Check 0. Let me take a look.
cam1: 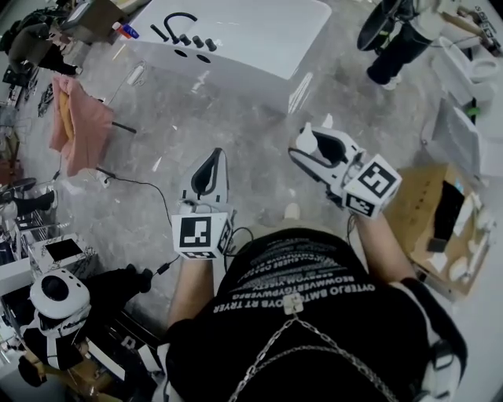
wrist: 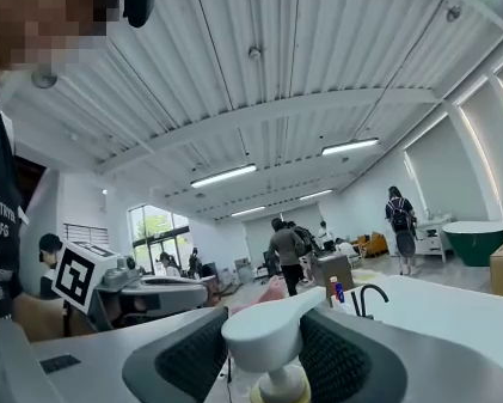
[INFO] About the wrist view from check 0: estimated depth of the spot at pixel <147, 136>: 2.2 m.
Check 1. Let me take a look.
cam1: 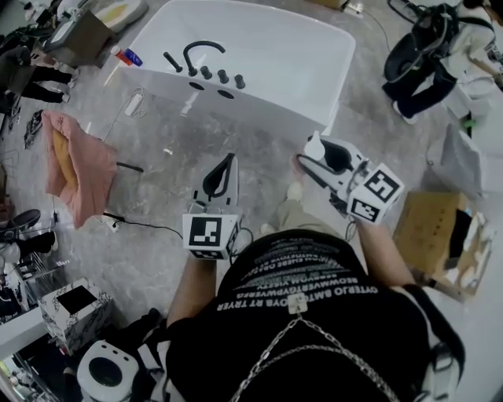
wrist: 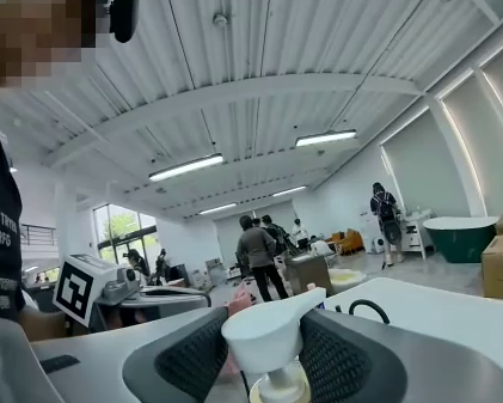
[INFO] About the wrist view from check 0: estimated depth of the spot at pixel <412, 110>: 2.5 m.
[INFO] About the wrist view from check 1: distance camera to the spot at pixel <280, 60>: 1.6 m.
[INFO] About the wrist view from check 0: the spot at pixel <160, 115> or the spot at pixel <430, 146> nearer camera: The spot at pixel <160, 115>.
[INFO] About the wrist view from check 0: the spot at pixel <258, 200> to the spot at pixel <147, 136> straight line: 3.7 m.
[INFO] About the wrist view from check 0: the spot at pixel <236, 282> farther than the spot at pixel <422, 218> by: 2.7 m.
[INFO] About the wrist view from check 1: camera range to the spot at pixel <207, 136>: 2.6 m.
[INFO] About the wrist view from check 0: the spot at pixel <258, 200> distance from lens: 5.4 m.
